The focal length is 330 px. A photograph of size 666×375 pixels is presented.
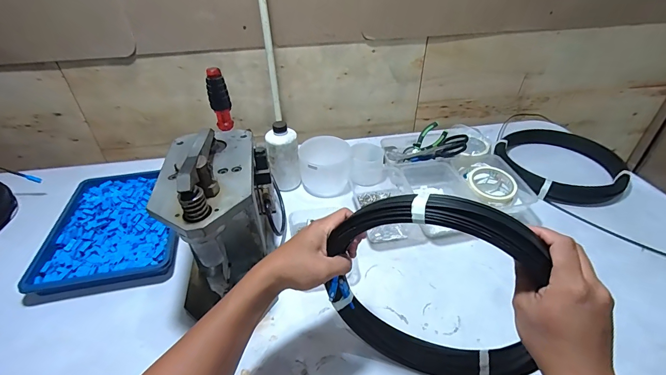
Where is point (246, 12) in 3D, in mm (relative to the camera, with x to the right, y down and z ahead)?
(-219, -444, 834)

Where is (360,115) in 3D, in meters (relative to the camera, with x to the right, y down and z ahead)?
(0.089, -0.236, 1.080)

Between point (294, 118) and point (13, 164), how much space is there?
2.732ft

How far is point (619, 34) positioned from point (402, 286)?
1.108 m

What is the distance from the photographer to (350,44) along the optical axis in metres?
0.930

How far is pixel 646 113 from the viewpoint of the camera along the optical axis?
4.110ft

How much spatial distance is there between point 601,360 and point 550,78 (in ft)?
3.565

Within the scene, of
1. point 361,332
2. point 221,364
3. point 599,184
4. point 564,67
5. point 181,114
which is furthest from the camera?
point 564,67

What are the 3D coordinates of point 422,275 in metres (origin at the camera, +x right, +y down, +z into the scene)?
(0.164, 0.161, 0.606)

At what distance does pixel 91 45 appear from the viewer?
120.9cm

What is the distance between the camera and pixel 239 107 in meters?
0.991

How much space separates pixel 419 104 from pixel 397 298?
725 millimetres

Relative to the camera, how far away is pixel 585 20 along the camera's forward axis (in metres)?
0.977

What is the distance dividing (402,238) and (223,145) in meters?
0.388

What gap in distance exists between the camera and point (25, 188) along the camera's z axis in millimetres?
792

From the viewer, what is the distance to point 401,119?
1.116m

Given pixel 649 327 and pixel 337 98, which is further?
pixel 337 98

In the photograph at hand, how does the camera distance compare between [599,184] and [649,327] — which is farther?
[599,184]

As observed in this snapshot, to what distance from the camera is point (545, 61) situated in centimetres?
105.8

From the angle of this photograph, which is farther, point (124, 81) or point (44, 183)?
point (124, 81)

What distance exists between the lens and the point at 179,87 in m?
0.899

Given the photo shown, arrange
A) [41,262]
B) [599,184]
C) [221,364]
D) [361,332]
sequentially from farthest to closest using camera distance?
[599,184]
[41,262]
[361,332]
[221,364]

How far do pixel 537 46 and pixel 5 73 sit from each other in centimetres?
146.6
